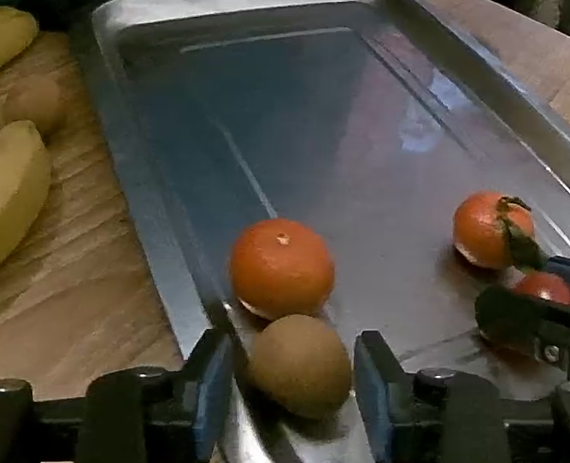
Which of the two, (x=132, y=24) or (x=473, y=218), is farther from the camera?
(x=132, y=24)

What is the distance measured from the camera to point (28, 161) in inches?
8.25

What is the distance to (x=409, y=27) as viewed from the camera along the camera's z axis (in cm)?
35.6

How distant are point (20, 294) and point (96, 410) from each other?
12.2 centimetres

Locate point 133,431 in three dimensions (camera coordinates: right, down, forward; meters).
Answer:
(-0.021, 0.028, 0.086)

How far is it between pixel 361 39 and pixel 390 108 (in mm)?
66

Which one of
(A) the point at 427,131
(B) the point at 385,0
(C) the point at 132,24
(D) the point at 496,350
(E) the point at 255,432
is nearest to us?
(E) the point at 255,432

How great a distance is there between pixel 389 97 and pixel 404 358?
0.493 ft

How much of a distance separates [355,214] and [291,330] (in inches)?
3.35

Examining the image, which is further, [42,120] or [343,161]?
[343,161]

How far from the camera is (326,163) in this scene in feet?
0.871

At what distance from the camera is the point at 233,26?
33.8 centimetres

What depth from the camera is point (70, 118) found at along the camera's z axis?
26.8cm

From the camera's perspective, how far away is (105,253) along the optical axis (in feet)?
0.712

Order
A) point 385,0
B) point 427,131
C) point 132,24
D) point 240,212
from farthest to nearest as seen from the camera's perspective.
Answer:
point 385,0
point 132,24
point 427,131
point 240,212

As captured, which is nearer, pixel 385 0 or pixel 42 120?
pixel 42 120

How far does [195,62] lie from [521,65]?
0.190m

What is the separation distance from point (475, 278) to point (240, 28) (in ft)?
0.632

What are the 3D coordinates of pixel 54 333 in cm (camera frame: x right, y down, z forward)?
(-7.2, 3.3, 19.0)

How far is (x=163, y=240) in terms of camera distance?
0.206 m

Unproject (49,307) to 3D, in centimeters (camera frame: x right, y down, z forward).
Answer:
(-7.6, 2.5, 19.7)

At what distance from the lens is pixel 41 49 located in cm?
30.7

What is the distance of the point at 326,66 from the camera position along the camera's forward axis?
0.321 m
